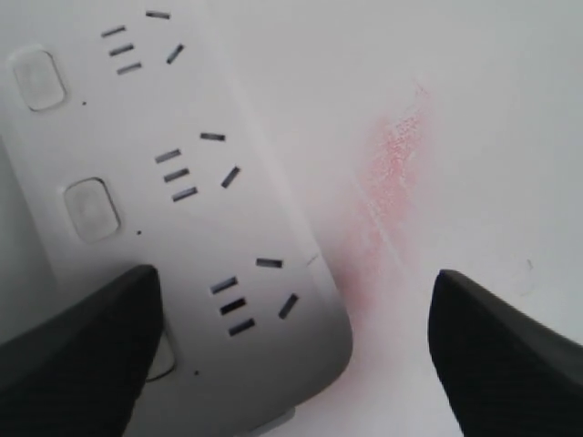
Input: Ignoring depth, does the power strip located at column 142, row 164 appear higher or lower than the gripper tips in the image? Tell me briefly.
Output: The power strip located at column 142, row 164 is higher in the image.
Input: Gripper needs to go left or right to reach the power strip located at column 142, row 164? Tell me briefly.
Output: Left, as far as I can tell.
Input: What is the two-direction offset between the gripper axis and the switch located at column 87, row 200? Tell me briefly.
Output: Go 5.9 centimeters to the left and 2.9 centimeters up.
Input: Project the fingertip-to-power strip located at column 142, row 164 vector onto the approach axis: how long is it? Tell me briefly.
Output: 2.6 centimeters more.
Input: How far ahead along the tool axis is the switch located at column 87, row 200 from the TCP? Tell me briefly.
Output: Around 1.9 centimeters forward.
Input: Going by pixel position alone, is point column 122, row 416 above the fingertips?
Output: No.
